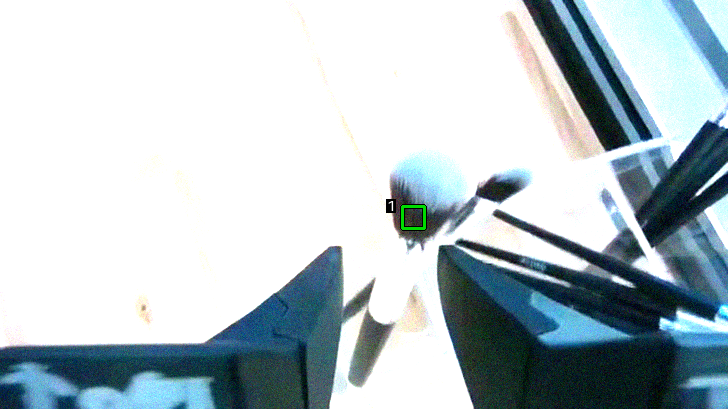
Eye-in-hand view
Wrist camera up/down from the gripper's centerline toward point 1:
Up.
